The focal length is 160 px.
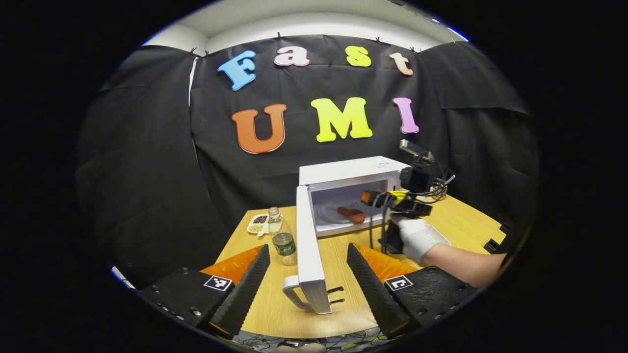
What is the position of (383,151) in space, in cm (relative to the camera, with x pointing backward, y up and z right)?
(-89.8, 19.5, 45.7)

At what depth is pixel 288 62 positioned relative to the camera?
0.703 meters

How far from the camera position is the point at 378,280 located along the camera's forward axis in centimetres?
7.4

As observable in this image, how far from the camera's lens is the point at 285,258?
0.393 m

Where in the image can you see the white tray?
(436, 235)

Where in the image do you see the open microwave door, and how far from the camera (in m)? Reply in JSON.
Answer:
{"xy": [309, 255], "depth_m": 0.173}

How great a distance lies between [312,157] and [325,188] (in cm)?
46.2

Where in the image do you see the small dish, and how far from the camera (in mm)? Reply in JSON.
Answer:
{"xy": [257, 223], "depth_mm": 628}

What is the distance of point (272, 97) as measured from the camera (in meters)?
0.758

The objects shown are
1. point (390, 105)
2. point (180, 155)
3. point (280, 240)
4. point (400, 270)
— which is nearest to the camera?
point (400, 270)

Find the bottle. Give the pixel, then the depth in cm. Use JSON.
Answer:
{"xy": [283, 237], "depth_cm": 37.8}

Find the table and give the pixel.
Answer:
[274,299]

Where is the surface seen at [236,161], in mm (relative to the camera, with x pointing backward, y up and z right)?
(-785, 109, -408)

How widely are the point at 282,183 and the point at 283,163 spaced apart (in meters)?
0.124

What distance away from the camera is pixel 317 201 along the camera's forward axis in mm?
666

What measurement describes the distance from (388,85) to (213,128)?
45.02 inches

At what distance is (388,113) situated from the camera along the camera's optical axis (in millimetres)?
833

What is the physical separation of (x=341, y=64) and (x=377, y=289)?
1.145 metres

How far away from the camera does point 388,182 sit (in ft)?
1.565

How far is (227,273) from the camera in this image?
0.079 meters

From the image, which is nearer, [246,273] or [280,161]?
[246,273]

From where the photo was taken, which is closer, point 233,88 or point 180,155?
point 180,155
